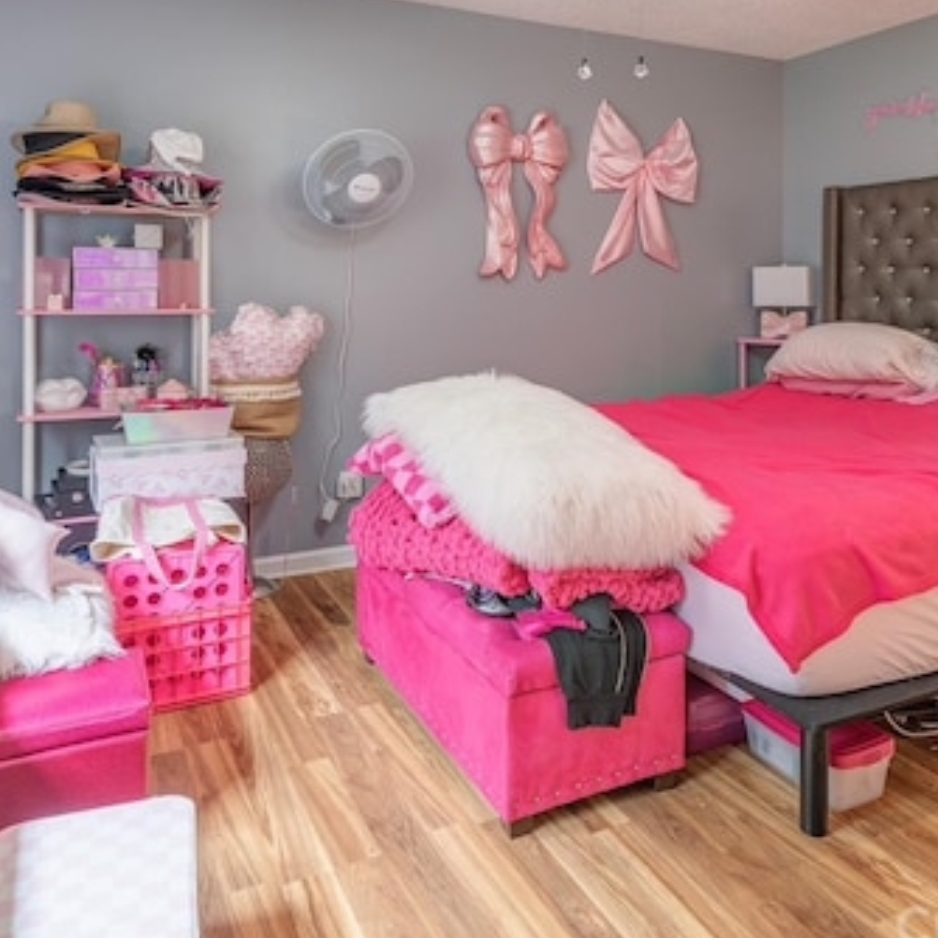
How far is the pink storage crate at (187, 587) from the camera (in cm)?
226.6
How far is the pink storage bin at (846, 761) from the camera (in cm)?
188.2
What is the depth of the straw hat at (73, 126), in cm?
276.1
